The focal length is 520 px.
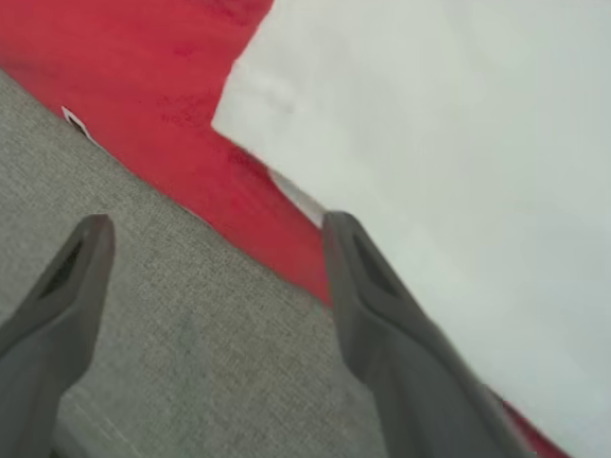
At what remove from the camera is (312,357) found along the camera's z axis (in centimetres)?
15.2

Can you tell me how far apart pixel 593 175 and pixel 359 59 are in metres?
0.065

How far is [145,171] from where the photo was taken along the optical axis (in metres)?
0.167

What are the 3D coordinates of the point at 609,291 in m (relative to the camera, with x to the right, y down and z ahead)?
(0.070, 0.014, 0.139)

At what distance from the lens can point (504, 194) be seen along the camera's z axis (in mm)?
146

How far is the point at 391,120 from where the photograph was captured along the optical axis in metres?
0.153

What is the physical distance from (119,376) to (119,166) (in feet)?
0.225

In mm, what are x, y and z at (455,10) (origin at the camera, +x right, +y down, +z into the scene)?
(42, -62, 154)

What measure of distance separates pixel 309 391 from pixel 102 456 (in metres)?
0.067

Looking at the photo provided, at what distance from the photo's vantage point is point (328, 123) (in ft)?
0.505

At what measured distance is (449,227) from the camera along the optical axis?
149mm

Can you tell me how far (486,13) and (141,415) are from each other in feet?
0.503

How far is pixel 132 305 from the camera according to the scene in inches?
6.24

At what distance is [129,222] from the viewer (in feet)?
0.536

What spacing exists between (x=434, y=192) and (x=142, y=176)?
0.295ft

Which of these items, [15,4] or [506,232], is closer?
[506,232]

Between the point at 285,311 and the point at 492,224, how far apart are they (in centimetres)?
5.9

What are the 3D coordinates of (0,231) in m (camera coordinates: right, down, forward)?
(-0.107, 0.002, 0.168)

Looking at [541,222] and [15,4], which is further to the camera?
[15,4]

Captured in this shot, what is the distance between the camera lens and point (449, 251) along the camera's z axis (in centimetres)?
14.8
